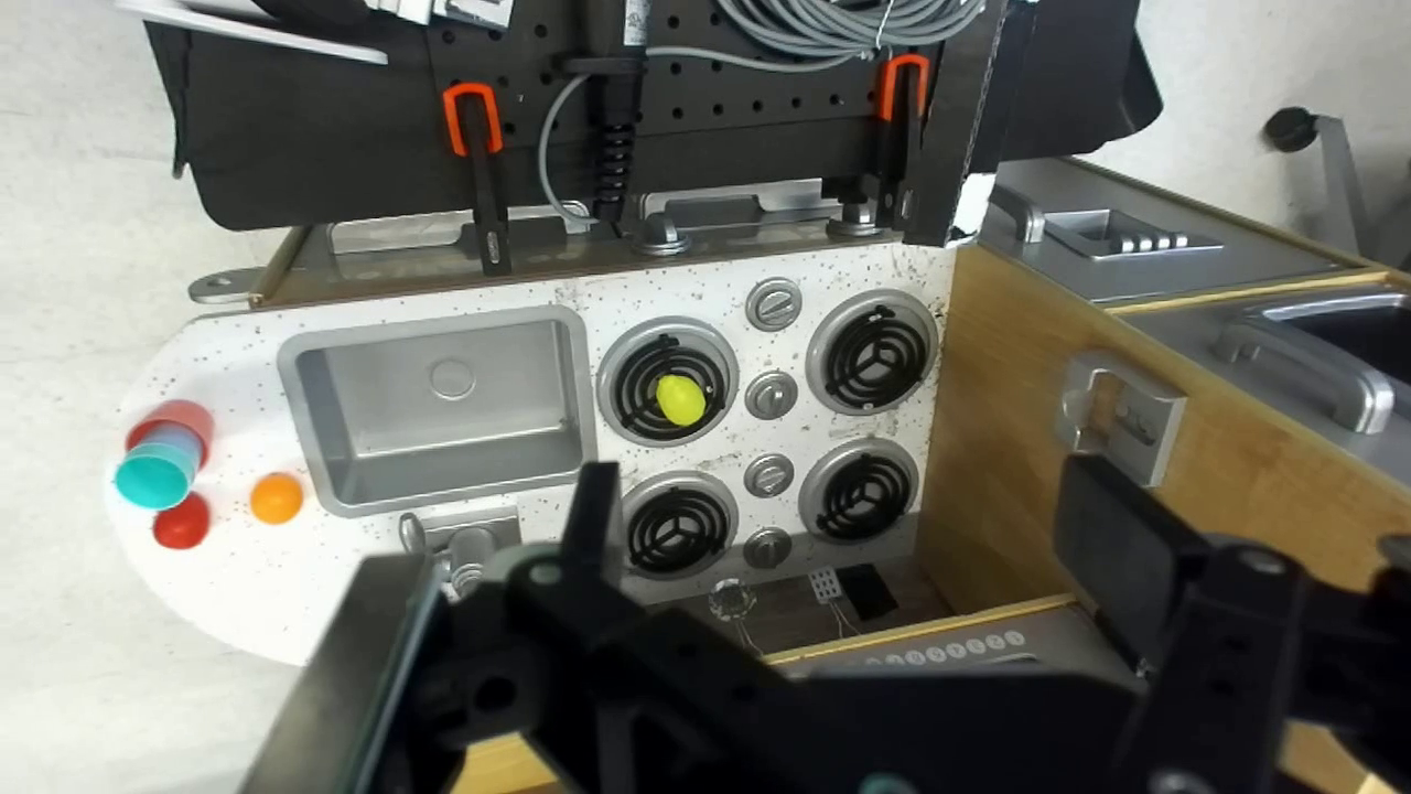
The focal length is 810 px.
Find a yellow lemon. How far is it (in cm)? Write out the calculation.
Location: (678, 393)
Endpoints: (669, 375), (693, 423)
Span in pixels = √((693 - 669)² + (423 - 375)²) = 54 px
Physical span ≈ 4.8 cm
Depth = focal length · physical span / span in pixels = 810 · 4.8 / 54 = 72.0 cm
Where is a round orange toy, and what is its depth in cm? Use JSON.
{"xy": [277, 497], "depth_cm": 68.3}
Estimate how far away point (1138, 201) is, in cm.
82.9
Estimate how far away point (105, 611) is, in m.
1.353
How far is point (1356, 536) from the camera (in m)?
0.437
